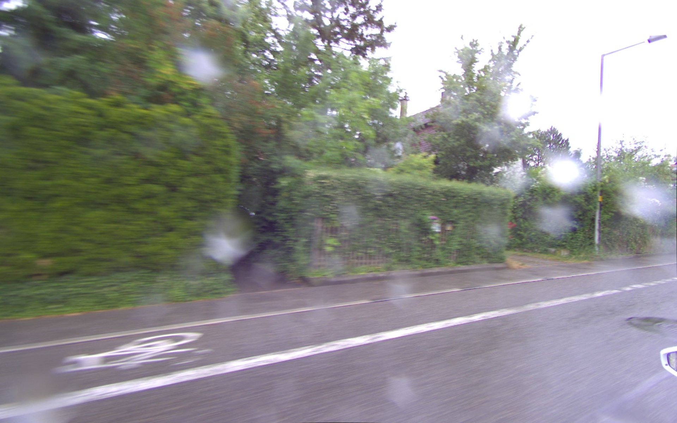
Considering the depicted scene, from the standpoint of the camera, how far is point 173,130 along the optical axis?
5.98 m

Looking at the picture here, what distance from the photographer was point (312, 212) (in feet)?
24.1

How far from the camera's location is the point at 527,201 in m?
15.4

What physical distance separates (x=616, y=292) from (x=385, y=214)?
16.3 ft

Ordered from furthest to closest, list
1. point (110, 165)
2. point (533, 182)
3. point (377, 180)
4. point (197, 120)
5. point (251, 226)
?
point (533, 182)
point (251, 226)
point (377, 180)
point (197, 120)
point (110, 165)

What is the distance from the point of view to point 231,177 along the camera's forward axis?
699 cm

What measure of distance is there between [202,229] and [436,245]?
5.79m

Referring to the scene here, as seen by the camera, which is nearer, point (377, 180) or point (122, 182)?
point (122, 182)

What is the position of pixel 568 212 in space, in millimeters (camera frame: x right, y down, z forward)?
(9375, -48, 14306)

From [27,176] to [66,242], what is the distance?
3.35 ft

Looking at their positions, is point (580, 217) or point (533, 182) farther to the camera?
point (533, 182)

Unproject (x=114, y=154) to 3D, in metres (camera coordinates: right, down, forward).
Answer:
(-3.60, -0.92, 5.51)

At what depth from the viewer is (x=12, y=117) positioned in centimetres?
486

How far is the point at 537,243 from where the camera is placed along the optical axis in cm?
1483

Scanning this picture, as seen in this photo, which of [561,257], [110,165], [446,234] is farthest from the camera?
[561,257]

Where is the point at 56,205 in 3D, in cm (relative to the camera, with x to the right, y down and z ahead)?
(-414, -12, 505)

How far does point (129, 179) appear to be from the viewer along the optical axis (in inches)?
219

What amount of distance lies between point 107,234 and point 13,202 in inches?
46.4

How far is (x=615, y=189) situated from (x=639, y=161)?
32.7 feet

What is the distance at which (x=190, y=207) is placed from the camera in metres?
6.07

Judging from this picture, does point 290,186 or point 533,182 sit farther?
point 533,182

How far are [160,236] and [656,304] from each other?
8.80 metres

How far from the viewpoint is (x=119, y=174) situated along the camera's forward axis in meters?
5.50
